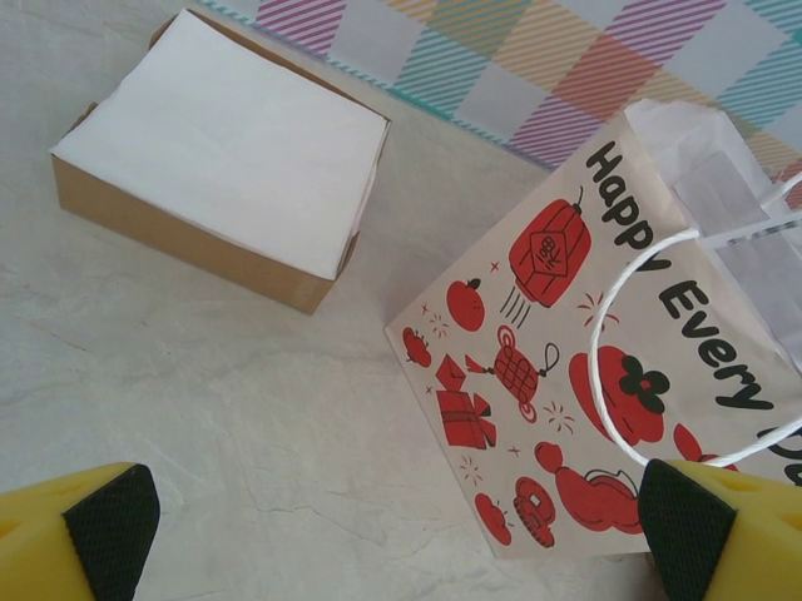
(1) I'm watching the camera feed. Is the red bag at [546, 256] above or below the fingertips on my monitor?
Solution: above
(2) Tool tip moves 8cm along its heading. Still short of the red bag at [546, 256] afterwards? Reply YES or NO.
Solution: YES
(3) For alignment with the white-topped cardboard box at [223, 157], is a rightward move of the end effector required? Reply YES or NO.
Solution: NO
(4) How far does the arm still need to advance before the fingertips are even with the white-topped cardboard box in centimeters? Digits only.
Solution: 31.8
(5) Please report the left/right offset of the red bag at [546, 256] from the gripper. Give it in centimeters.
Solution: right 8.4
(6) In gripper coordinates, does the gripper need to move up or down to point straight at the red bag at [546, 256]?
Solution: down
